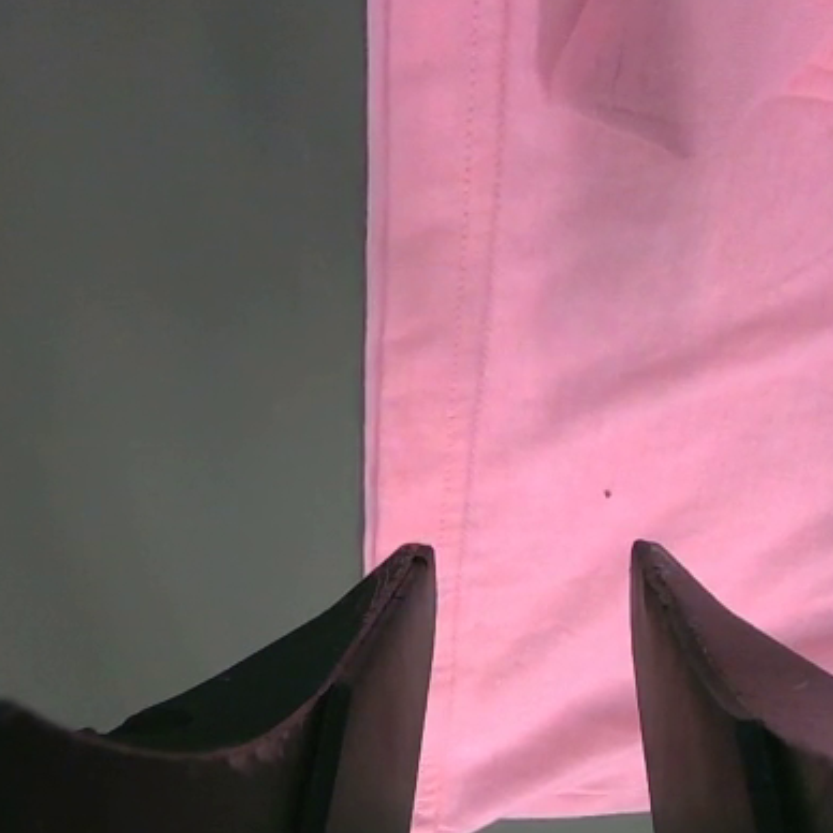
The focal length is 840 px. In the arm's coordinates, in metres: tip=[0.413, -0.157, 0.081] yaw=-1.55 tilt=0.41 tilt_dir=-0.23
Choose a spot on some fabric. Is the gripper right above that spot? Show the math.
Fabric: pixel (786, 252)
Going straight down, the gripper lands at: (504, 420)
Offset right in the image ≈ 0.064 m
Offset up in the image ≈ 0.040 m
Image right, in the arm's axes = (cos(yaw), sin(yaw)) = (cos(-1.55), sin(-1.55)) = (0.021, -1.000)
Image up, in the arm's axes = (-sin(yaw), cos(yaw)) = (1.000, 0.021)
Move = offset right × image right + offset up × image up = 0.064 × (0.021, -1.000) + 0.040 × (1.000, 0.021) = (0.041, -0.063) m
Target = tip + move = (0.413, -0.157) + (0.041, -0.063) = (0.454, -0.220) m
Length of the move = √(0.041² + (-0.063)²) = 0.075 m
Lined up (within 0.02 m)? 0.075 ≥ 0.02, so no
